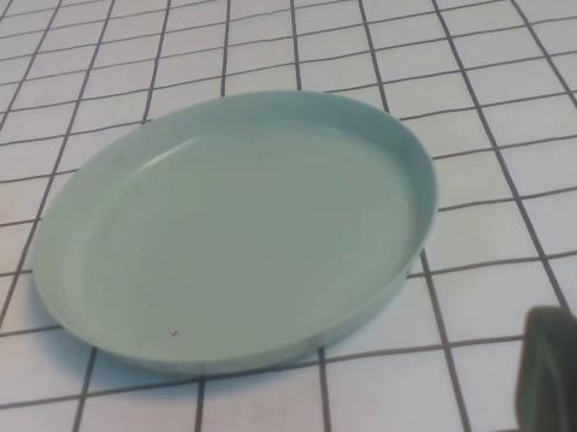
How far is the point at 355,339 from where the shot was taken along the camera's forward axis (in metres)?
0.312

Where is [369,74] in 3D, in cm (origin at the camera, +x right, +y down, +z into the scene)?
(5.2, -9.2, 47.5)

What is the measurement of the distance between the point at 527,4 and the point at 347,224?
258 mm

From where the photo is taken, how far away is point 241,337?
319 mm

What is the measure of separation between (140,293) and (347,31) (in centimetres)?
26.6

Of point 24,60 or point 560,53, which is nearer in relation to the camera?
point 560,53

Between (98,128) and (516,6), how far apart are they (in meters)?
0.299

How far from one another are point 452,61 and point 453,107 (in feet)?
0.173

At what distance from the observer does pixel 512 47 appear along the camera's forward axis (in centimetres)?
47.4

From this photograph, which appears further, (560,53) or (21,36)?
(21,36)

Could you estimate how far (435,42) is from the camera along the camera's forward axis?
0.493 m

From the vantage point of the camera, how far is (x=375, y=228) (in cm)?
35.6

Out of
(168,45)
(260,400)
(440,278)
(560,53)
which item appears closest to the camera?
(260,400)

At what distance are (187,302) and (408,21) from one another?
288 mm

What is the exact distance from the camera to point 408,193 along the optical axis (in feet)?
1.211

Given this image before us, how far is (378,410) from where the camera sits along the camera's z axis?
0.282 metres

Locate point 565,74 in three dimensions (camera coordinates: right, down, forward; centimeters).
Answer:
(16.7, -8.6, 44.3)

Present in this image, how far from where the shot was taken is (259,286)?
0.340 m

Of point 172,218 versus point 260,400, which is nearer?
point 260,400

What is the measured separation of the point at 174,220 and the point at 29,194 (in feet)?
0.337

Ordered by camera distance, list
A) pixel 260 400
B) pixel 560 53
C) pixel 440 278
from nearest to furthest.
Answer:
pixel 260 400, pixel 440 278, pixel 560 53

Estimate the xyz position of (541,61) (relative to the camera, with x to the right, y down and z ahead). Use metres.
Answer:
(0.158, -0.096, 0.457)

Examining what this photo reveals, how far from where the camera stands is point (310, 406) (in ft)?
0.952
